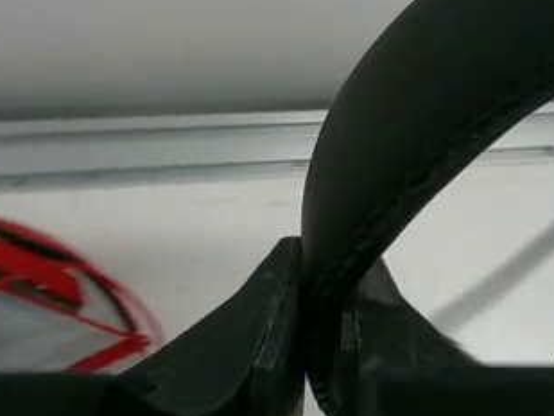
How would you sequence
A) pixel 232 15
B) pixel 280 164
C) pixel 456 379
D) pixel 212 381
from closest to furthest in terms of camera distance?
pixel 456 379, pixel 212 381, pixel 232 15, pixel 280 164

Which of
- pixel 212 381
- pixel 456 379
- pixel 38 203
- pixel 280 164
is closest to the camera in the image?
pixel 456 379

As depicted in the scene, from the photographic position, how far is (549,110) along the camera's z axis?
566 millimetres

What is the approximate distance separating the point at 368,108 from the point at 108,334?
1.268 feet

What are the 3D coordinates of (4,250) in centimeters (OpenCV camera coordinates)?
(-14.4, 2.2, 39.0)

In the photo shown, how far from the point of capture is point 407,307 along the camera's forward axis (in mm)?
103

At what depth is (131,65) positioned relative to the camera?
485 millimetres

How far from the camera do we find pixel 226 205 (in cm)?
49.4

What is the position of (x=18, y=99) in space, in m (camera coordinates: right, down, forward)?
(-0.180, -0.077, 0.510)

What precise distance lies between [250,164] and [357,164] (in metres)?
0.423

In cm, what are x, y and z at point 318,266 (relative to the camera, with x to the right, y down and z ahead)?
(0.6, 0.9, 10.8)

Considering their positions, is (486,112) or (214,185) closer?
(486,112)

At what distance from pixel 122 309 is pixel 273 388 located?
35.0 cm

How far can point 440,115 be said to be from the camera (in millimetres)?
86

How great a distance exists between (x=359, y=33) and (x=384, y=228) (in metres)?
0.397

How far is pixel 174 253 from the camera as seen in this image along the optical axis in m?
0.480

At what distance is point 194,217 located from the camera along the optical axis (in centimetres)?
48.9

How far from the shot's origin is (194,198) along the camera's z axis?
493 mm

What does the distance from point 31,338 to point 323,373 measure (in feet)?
1.217

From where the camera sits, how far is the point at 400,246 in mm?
499

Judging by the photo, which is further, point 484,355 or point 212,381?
point 484,355

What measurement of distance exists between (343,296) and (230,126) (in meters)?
0.431
